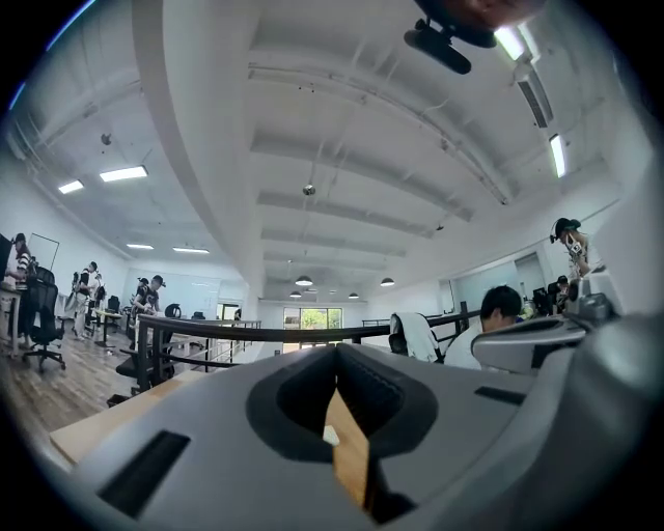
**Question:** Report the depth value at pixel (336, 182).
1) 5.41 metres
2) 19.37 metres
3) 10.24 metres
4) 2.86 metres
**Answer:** 4) 2.86 metres

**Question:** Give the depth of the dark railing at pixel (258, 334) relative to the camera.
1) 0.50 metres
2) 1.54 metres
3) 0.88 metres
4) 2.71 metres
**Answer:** 3) 0.88 metres

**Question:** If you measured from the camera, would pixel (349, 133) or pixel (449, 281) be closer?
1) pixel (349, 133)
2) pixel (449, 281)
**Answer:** 1) pixel (349, 133)

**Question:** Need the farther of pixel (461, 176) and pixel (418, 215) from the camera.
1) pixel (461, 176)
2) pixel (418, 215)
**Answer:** 2) pixel (418, 215)

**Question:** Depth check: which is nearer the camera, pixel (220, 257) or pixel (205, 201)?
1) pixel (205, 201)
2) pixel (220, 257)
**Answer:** 1) pixel (205, 201)

